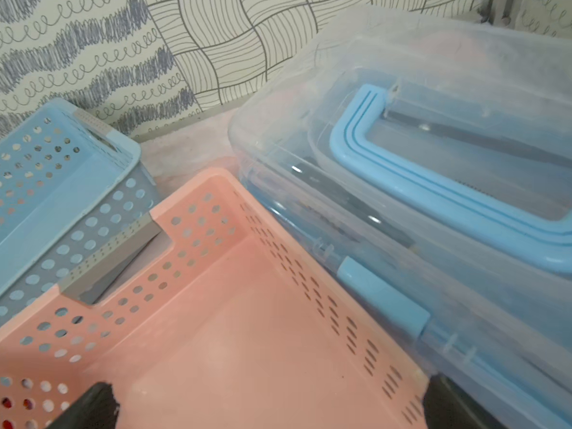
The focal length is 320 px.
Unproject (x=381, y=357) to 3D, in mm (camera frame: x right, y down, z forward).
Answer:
(48, 68, 168)

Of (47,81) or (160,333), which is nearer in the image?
(160,333)

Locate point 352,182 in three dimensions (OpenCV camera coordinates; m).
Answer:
(0.033, -0.015, 0.165)

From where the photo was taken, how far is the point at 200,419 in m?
0.23

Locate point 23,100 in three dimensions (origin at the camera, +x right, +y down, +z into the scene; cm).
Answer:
(-33.4, -13.5, 38.8)

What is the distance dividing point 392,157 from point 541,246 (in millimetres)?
67

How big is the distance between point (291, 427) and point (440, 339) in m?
0.12

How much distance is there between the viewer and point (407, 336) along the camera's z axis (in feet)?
0.52

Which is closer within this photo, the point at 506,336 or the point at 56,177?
the point at 506,336

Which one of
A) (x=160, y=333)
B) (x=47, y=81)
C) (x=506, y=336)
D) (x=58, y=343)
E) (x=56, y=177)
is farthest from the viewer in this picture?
(x=56, y=177)

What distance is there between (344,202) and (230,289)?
0.15 metres

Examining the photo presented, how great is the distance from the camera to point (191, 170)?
374 millimetres

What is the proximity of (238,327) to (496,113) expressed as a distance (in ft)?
0.70

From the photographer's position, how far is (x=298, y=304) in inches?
10.18

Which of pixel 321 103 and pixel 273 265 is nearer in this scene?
pixel 321 103

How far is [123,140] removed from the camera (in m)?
0.29

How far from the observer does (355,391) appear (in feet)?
0.72

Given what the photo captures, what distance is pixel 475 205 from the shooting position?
14.2cm

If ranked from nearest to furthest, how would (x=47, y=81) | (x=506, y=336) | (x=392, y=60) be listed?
(x=506, y=336)
(x=392, y=60)
(x=47, y=81)

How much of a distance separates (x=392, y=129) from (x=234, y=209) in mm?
142

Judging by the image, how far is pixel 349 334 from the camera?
0.647 feet

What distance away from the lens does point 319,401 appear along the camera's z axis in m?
0.22

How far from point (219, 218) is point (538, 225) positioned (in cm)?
20.5
